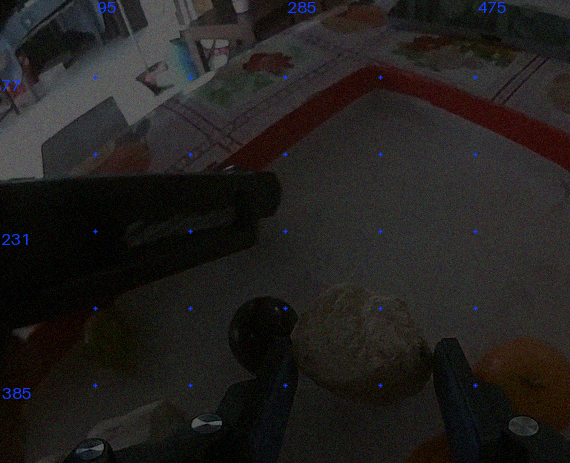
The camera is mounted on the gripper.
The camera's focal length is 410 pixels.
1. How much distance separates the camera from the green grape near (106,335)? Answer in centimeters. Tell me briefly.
Looks like 15.7 cm.
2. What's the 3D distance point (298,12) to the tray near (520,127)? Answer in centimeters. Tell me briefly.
Somewhere around 137.7 cm.
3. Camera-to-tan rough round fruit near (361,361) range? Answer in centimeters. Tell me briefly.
The depth is 10.5 cm.
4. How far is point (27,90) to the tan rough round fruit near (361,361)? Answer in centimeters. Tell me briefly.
My estimate is 371.0 cm.
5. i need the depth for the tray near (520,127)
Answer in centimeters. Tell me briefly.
That's 16.5 cm.
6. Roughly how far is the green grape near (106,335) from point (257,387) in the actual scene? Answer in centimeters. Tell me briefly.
Around 9.6 cm, point to point.
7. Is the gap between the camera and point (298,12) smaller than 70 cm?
no
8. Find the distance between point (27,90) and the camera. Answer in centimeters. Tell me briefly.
Roughly 278.3 cm.
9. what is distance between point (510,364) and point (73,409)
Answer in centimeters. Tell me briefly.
Roughly 17.5 cm in a straight line.
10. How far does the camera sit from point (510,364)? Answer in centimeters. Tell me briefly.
Maybe 9.7 cm.
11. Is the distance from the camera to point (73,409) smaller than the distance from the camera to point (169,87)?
yes
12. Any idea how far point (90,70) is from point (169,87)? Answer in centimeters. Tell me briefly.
135.1 cm or so.
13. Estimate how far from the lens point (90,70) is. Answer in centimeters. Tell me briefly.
It's 276.5 cm away.
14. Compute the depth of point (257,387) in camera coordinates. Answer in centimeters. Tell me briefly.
Around 9.2 cm.
